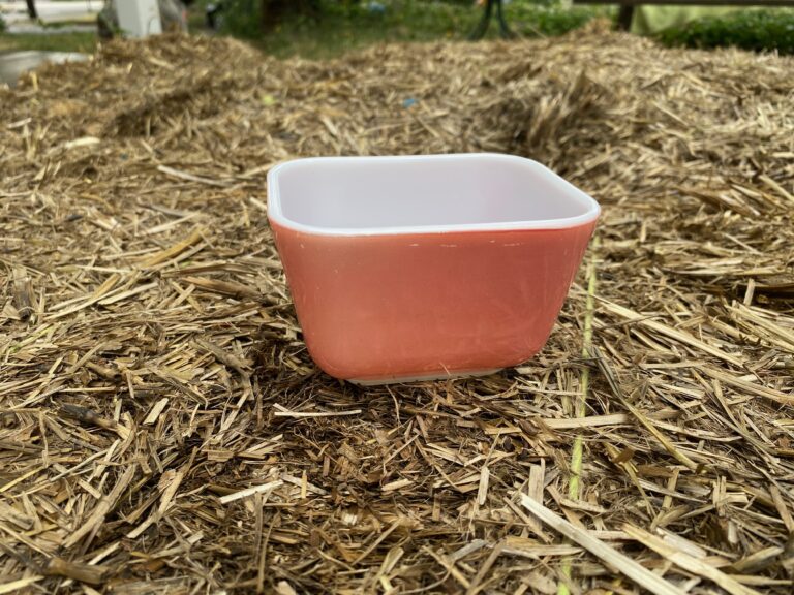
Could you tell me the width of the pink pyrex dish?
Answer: 100 millimetres
